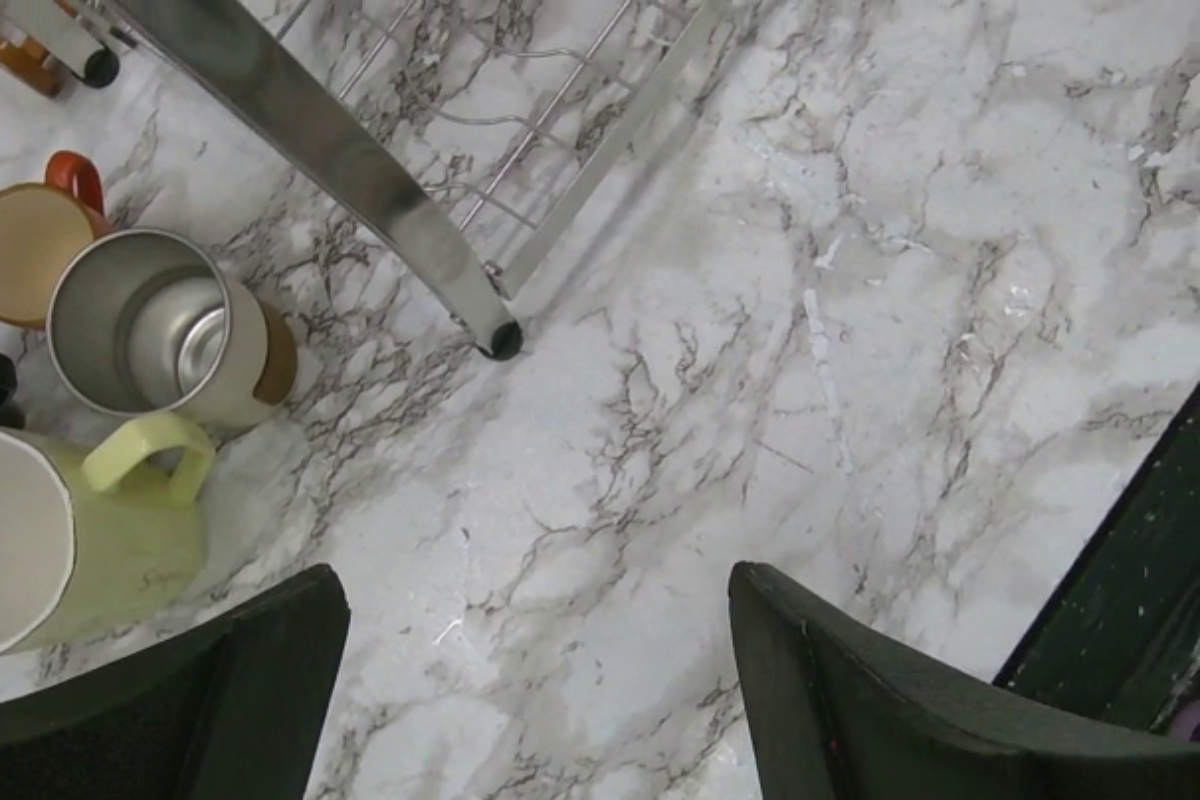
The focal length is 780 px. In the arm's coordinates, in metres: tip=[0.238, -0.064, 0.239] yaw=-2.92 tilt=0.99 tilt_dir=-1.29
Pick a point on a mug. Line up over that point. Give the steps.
Mug: pixel (66, 543)
Where the gripper would land: (598, 578)
Error right in the picture ≈ -0.192 m
Error up in the picture ≈ 0.015 m
Picture right, in the arm's axes = (cos(yaw), sin(yaw)) = (cos(-2.92), sin(-2.92)) = (-0.976, -0.220)
Picture up, in the arm's axes = (-sin(yaw), cos(yaw)) = (0.220, -0.976)
Move = error right · picture right + error up · picture up = -0.192 · (-0.976, -0.220) + 0.015 · (0.220, -0.976) = (0.191, 0.028) m
New position = tip + move = (0.238, -0.064) + (0.191, 0.028) = (0.429, -0.036) m
Distance to move = √(0.191² + 0.028²) = 0.193 m
Lined up already (within 0.02 m)? 0.193 ≥ 0.02, so no
